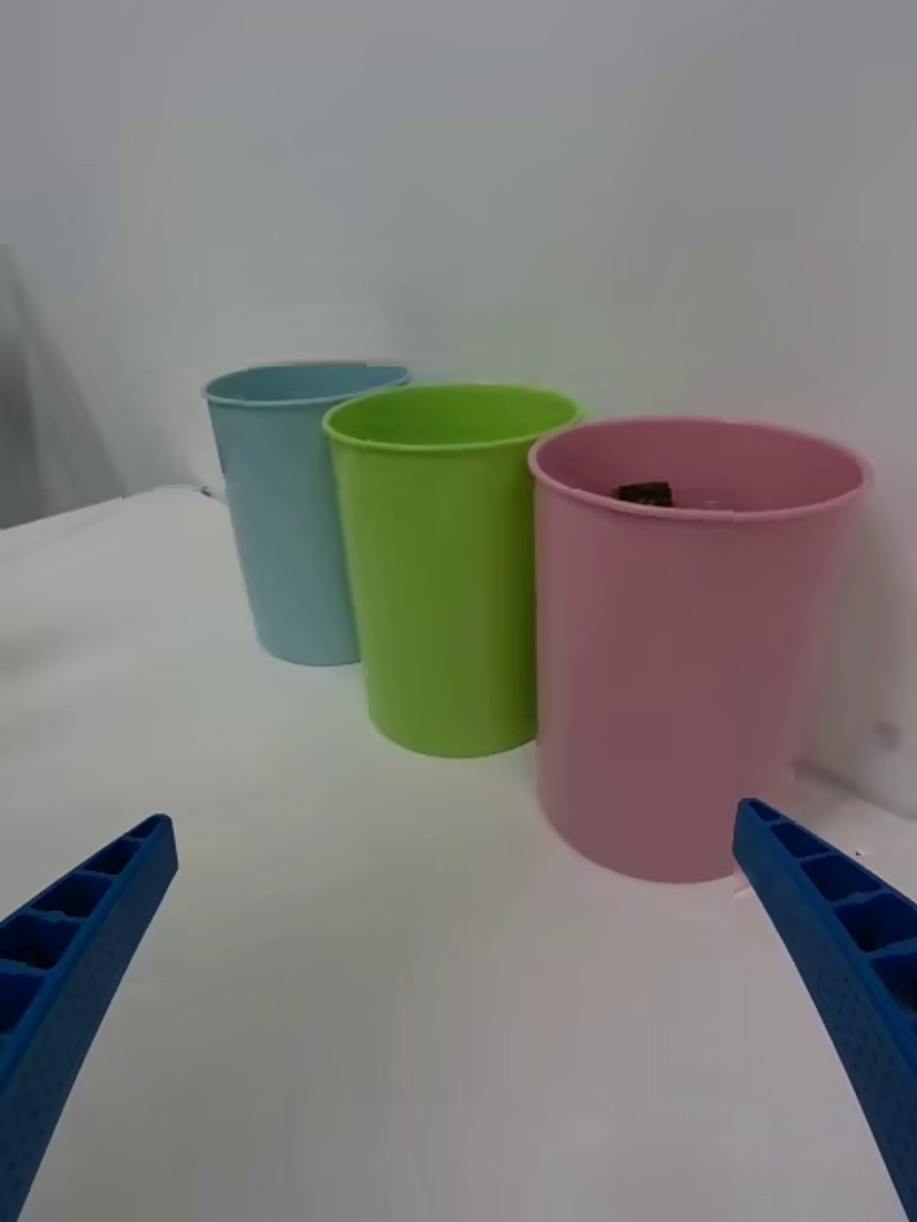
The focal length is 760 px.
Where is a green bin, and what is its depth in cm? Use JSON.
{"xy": [434, 510], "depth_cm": 42.9}
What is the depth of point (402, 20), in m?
0.521
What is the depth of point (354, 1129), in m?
0.308
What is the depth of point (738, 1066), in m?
0.325
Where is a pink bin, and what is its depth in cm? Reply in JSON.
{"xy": [663, 676], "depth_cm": 35.4}
